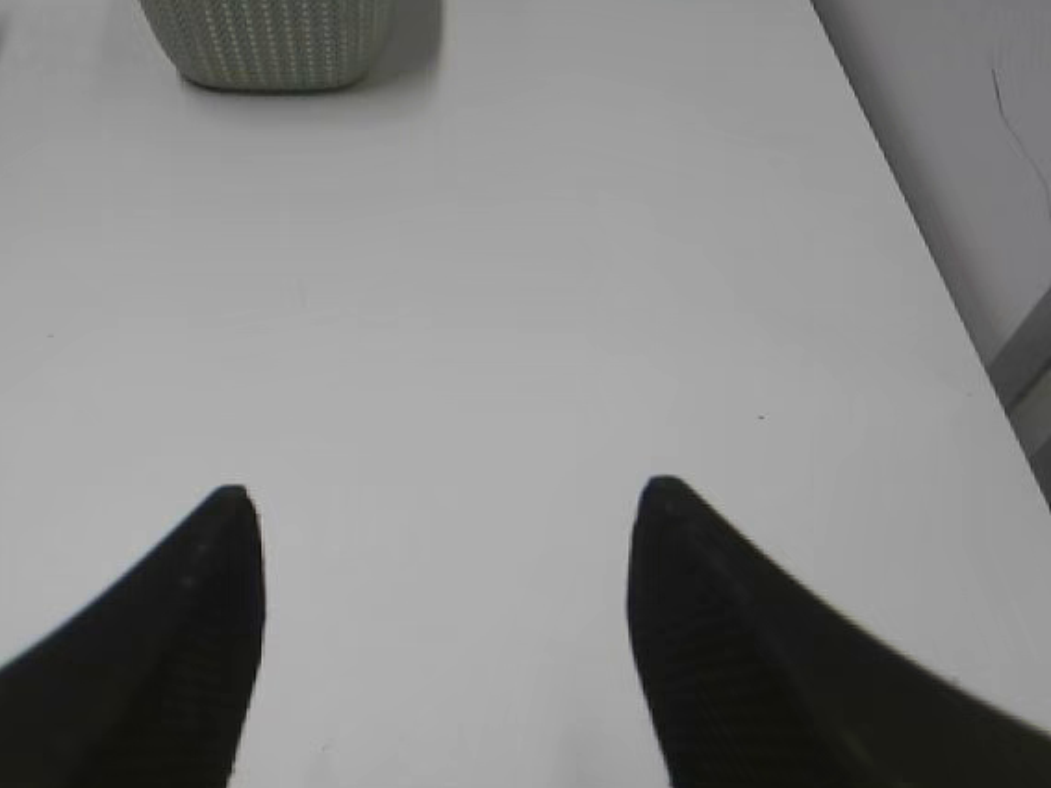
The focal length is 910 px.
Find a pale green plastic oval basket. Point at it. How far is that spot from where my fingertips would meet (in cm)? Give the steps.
Where the fingertips would meet: pixel (452, 553), depth ≈ 12.1 cm
Pale green plastic oval basket: pixel (264, 36), depth ≈ 50.1 cm
Forward = object depth - fingertip depth = 50.1 - 12.1 = 38.0 cm
Right of the fingertips ≈ -10.7 cm
Down from the fingertips ≈ -20.4 cm
Distance = sqrt(forward^2 + right^2 + down^2) = sqrt(38.0^2 + (-10.7)^2 + (-20.4)^2) = 44.4 cm
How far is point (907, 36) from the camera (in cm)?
53.2
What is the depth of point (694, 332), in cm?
43.0
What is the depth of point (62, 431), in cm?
39.1
